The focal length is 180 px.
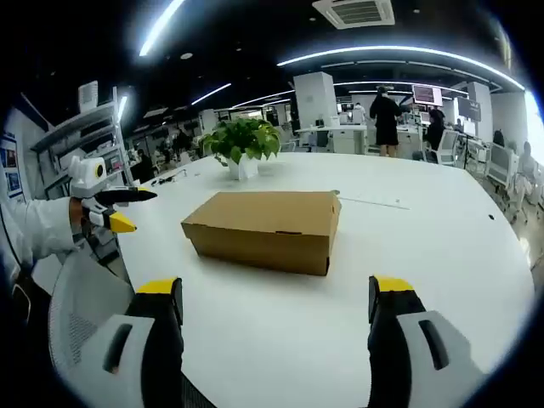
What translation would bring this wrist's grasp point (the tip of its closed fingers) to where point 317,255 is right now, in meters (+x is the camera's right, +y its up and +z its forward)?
(0.057, -0.028, 0.132)

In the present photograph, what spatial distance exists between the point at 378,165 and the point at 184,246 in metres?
0.88

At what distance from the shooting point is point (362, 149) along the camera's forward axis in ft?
10.08

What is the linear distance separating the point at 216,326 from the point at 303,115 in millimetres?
5986

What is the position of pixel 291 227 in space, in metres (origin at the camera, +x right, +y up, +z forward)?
(0.027, -0.040, 0.269)

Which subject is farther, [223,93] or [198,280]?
[223,93]

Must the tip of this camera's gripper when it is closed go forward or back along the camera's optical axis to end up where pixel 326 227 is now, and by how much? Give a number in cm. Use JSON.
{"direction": "forward", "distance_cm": 12.5}

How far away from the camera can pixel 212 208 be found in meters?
0.38

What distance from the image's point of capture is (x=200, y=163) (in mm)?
1590

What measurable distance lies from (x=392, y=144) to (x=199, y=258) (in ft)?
9.31

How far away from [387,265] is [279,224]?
0.695ft

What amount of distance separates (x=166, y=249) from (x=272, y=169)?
2.167 ft

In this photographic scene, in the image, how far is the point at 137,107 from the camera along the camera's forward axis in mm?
3815

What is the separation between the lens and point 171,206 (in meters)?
0.70

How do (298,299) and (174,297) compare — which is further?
(298,299)

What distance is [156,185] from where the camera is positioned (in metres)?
1.15

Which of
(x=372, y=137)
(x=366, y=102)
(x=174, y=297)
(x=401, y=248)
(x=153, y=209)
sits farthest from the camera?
(x=366, y=102)

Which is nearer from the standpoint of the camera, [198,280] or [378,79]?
[198,280]

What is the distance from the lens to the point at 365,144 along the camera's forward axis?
9.637 feet

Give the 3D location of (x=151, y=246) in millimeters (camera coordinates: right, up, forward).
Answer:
(-358, -136, 428)

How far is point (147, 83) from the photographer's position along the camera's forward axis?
2.90 m

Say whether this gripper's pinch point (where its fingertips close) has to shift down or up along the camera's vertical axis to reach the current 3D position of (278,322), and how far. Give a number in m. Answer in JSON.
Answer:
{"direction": "down", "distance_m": 0.118}

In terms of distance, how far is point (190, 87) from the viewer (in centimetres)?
423.2

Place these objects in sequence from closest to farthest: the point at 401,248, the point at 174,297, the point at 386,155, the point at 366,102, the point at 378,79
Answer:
the point at 174,297 < the point at 401,248 < the point at 386,155 < the point at 378,79 < the point at 366,102

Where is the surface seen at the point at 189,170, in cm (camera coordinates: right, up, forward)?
(-69.9, 25.7, 137.8)

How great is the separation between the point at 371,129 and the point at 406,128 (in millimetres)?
719

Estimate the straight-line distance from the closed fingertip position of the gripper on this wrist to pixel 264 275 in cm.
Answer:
19.4
